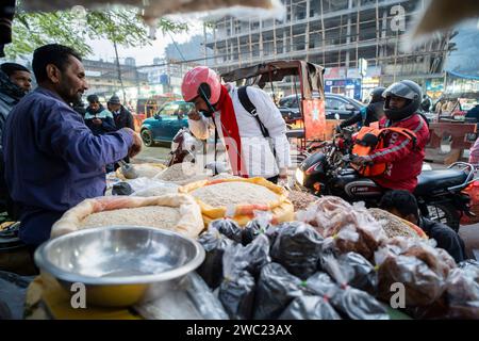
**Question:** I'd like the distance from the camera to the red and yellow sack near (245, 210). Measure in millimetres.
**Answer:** 1416 mm.

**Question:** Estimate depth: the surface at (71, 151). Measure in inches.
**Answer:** 52.2 in.

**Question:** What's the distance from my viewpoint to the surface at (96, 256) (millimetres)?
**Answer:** 1131 mm.

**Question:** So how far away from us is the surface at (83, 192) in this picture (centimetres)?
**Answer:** 154.9 cm.

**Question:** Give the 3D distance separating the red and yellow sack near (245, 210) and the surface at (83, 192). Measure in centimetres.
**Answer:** 71.6 cm.

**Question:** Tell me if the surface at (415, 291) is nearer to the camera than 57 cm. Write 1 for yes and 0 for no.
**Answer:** 0

